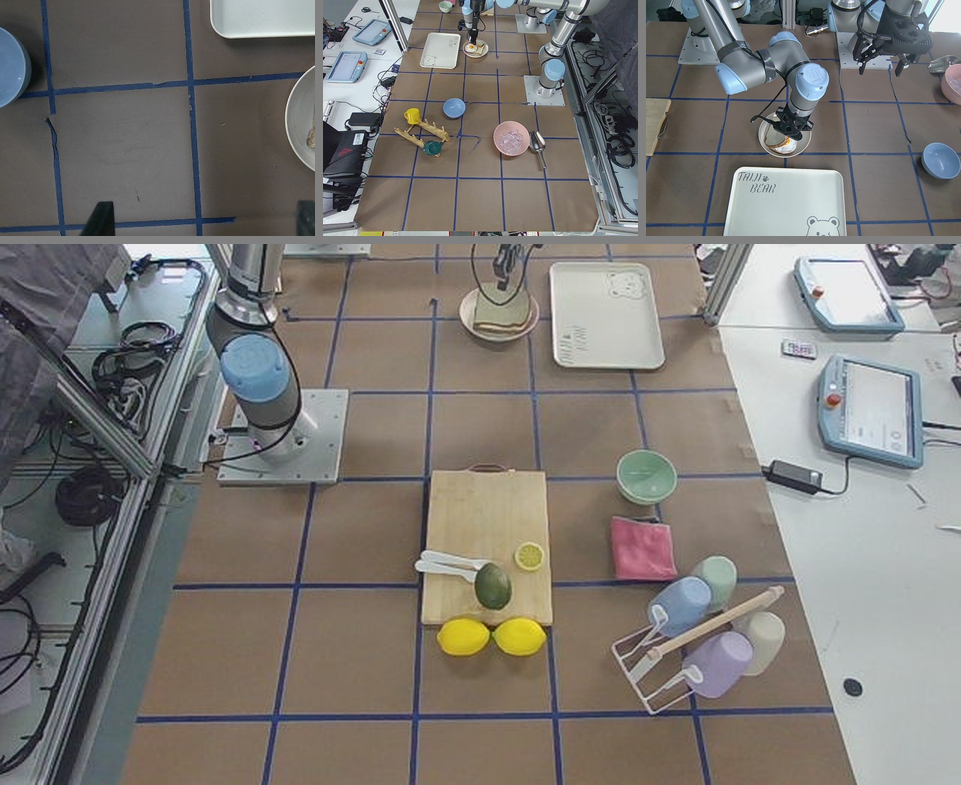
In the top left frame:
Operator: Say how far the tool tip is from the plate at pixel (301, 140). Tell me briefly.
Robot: The gap between the jaw tips and the plate at pixel (301, 140) is about 15.2 inches.
